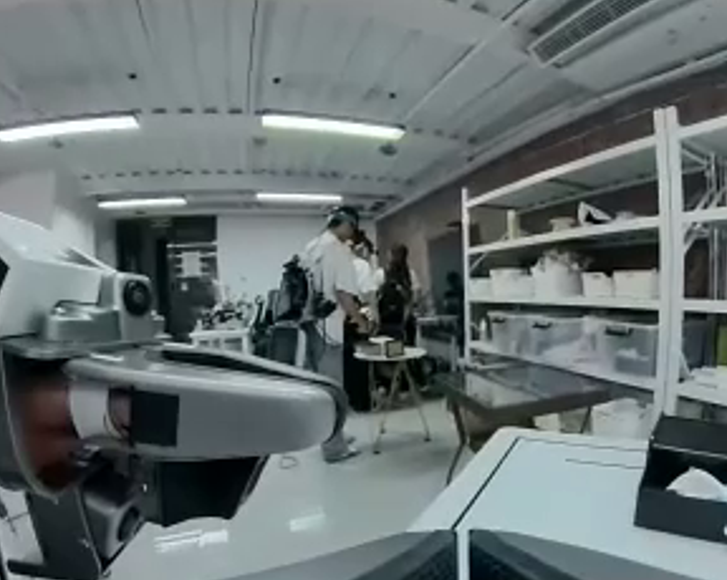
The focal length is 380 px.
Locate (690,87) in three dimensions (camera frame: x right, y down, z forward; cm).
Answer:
(207.9, -147.9, 184.1)

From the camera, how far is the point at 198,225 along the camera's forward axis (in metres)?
5.935

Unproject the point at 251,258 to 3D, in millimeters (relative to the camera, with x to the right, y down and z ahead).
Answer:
(-1674, -477, 5824)

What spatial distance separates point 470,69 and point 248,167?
11.583 feet

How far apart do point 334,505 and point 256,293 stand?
13.867ft

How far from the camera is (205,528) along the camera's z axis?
67.12 inches

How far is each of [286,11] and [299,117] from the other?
92.4 cm

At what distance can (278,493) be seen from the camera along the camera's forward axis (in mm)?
2034

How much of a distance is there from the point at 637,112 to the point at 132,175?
601.9 cm

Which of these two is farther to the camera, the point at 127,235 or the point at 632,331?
the point at 127,235

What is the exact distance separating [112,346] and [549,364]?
2.553m

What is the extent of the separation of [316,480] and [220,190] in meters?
4.682

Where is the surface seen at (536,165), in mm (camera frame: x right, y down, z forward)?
(1628, -1269, 3411)

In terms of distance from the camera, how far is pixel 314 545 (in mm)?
1535

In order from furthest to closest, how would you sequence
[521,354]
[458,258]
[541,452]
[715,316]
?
1. [458,258]
2. [521,354]
3. [715,316]
4. [541,452]

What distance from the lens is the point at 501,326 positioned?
2821 millimetres

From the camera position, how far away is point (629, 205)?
237.7cm

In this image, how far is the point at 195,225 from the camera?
5.937 meters

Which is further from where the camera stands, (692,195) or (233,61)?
(233,61)

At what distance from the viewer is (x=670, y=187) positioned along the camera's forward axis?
1495mm

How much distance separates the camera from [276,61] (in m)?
2.965

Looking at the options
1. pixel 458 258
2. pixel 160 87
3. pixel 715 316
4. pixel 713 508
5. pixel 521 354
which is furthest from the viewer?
pixel 458 258

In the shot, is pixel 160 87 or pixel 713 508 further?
pixel 160 87
